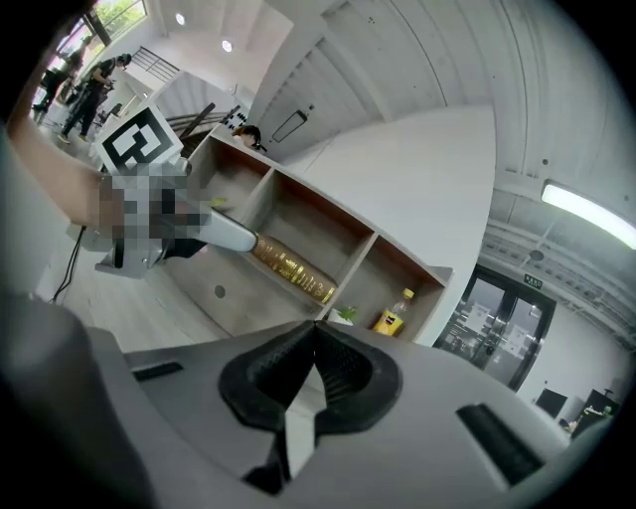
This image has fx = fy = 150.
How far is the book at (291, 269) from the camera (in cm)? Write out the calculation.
Physical size ≈ 5.5 cm
Opposite edges: (285, 278), (300, 257)
Size in pixels = √((300 - 285)² + (278 - 257)²) = 26 px
Distance from the camera = focal length · physical size / size in pixels = 150 · 5.5 / 26 = 31.7 cm
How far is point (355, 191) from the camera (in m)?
0.993
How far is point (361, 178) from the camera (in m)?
1.025
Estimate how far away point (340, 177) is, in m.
1.222
